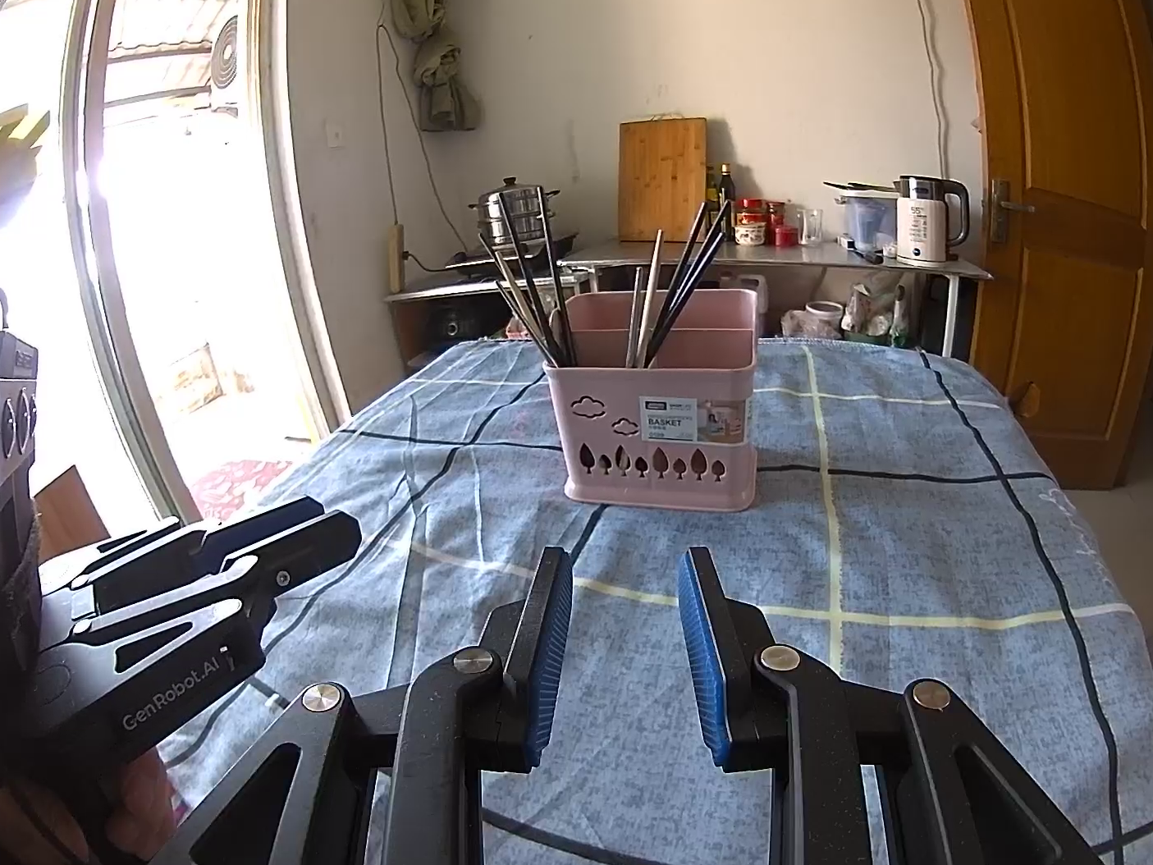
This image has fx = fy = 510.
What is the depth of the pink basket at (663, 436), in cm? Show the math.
Real size ≈ 14.0 cm
Edges: (552, 399), (751, 400)
Size in pixels = √((751 − 552)² + (400 − 399)²) = 199 px
Distance from the camera = focal length × real size / size in pixels = 510 × 14.0 / 199 = 35.9 cm
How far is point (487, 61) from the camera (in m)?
1.517
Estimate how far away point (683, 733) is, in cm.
21.1
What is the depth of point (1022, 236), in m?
1.011
